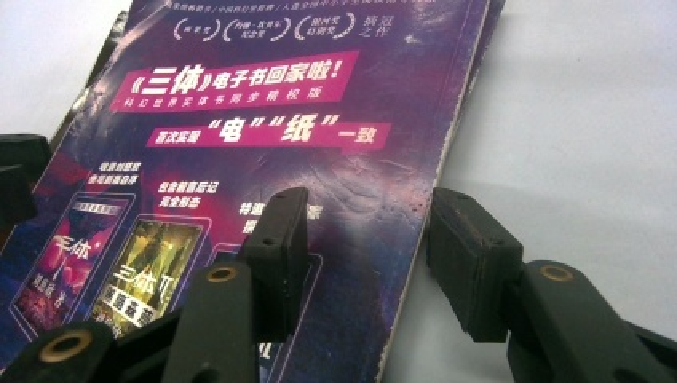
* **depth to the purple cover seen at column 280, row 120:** 12.6 centimeters
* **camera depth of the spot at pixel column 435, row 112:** 9.6 centimeters
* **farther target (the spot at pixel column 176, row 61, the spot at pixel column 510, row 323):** the spot at pixel column 176, row 61
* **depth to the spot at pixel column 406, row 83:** 10.5 centimeters
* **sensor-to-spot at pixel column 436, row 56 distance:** 11.0 centimeters
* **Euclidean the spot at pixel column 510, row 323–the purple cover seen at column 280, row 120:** 9.5 centimeters
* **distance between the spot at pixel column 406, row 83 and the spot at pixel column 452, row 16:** 4.3 centimeters
